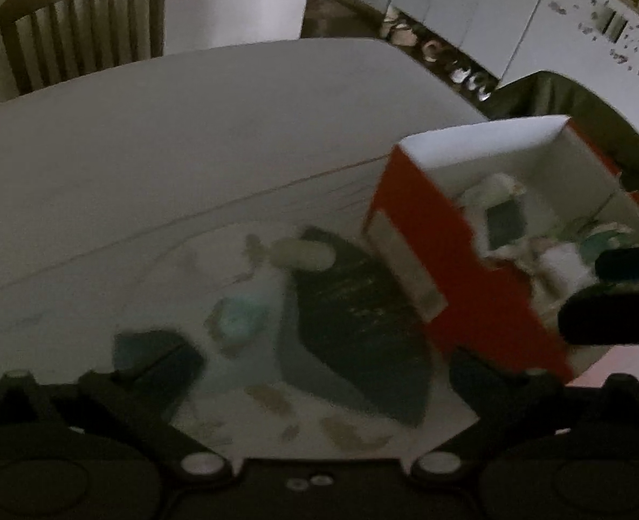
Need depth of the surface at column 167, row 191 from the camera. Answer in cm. Approximately 32.8 centimetres.
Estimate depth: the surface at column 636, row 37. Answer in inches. 41.9 inches, roughly.
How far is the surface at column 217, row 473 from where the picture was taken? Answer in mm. The camera is 57 millimetres from the surface at column 217, row 473.
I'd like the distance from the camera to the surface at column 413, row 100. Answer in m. Maybe 0.489 metres.
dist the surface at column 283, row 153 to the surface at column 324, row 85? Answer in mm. Close to 149 millimetres.
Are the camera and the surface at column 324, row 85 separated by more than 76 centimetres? no
